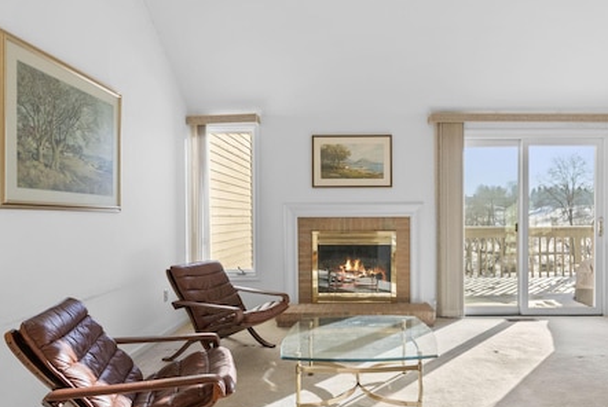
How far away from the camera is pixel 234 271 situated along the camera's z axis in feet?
17.2

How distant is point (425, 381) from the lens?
299 centimetres

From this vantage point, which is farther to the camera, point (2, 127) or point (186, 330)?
point (186, 330)

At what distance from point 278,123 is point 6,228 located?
306 centimetres

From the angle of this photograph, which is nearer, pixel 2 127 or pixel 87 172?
pixel 2 127

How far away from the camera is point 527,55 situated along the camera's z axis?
14.5ft

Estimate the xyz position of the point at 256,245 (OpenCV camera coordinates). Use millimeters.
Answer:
(-503, 467, 5167)

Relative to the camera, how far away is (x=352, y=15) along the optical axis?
434cm

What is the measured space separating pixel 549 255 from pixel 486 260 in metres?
0.71

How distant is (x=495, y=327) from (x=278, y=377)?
93.1 inches

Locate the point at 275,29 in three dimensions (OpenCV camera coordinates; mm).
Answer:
(-241, -1604, 4499)

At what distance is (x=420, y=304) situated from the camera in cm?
480

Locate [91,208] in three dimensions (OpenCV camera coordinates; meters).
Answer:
(-1.44, 0.04, 3.36)

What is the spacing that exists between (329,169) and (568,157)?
264cm

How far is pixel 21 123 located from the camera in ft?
8.95

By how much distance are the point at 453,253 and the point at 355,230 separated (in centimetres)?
108

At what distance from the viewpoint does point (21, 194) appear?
8.85ft

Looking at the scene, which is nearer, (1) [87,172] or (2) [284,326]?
(1) [87,172]

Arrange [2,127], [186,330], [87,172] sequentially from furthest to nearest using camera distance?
[186,330] → [87,172] → [2,127]

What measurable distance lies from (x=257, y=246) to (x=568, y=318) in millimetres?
3464

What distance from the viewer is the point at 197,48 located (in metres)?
4.72

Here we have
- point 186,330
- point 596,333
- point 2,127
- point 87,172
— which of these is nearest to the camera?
point 2,127

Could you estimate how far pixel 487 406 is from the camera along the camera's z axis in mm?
2553
